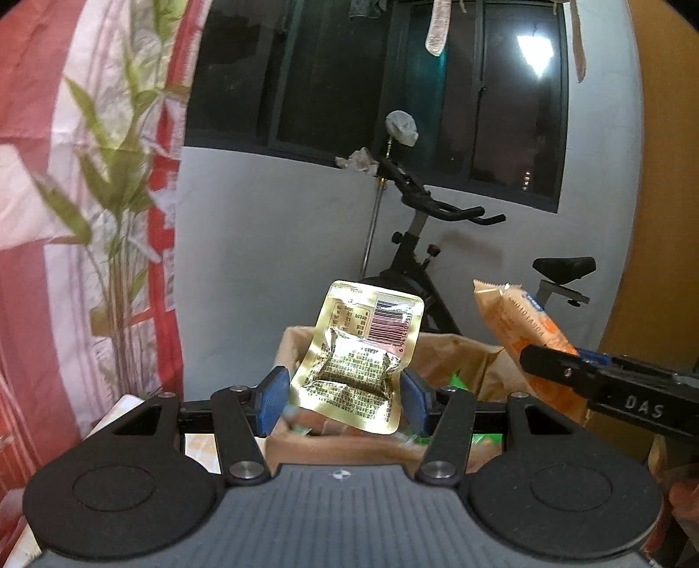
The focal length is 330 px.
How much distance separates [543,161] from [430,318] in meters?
0.89

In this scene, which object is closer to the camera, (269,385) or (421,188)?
(269,385)

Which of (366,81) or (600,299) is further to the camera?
(366,81)

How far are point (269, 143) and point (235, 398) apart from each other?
51.17 inches

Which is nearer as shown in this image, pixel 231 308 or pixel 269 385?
pixel 269 385

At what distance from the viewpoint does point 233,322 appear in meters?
1.20

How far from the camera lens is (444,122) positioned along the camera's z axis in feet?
5.05

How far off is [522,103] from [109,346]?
5.838 feet

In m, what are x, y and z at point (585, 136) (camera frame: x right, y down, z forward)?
(1.028, -0.674, 0.962)

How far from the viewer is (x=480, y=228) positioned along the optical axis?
1349 millimetres

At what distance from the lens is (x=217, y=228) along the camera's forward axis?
3.394ft

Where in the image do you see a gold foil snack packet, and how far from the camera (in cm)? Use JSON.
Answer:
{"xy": [361, 365], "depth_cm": 15.2}

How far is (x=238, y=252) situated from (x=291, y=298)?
35.1 cm

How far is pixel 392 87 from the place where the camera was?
1.59 m

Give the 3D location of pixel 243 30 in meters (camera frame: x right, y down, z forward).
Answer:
(-0.391, -1.062, 0.940)

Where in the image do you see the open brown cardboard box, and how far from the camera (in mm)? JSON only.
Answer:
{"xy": [463, 354], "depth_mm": 417}

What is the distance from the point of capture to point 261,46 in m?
1.03

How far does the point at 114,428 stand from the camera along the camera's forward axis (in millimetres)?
68

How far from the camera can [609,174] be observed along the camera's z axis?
918 mm

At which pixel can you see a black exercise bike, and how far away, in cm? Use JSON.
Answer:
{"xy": [417, 266], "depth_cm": 129.1}
